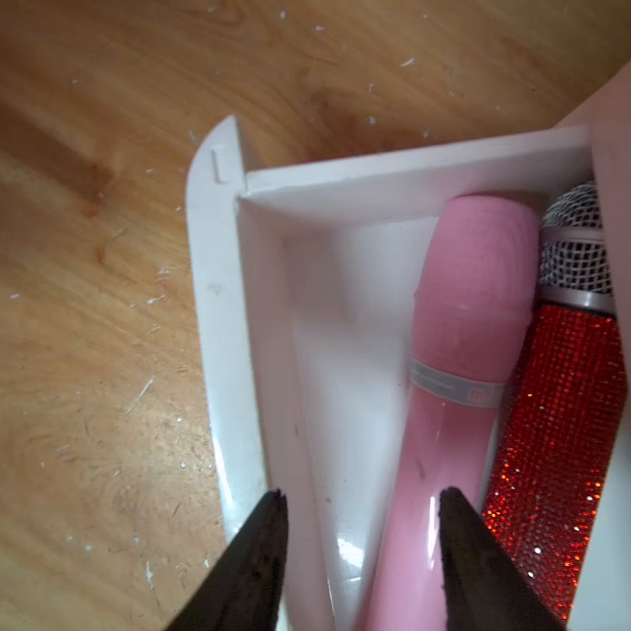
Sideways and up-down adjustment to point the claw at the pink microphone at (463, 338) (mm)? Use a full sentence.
Relative to where the gripper currently aims, the pink microphone at (463, 338) lies 36mm right and 21mm up.
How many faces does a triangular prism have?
Five faces.
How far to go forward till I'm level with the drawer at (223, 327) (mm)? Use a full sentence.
Ignoring sideways offset, the drawer at (223, 327) is ahead of the fingertips along the tool axis by 24mm.
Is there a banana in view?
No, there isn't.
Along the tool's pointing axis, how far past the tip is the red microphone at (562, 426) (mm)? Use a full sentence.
For the fingertips to be even with the red microphone at (562, 426), the arm must advance 35mm.
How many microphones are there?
There are two microphones.
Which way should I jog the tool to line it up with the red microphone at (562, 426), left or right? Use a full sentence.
To bring the tool in line with the red microphone at (562, 426), nudge it right.
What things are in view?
A pink microphone and a sparkly red one in a white drawer or box, a wooden surface, and two dark gripper fingers.
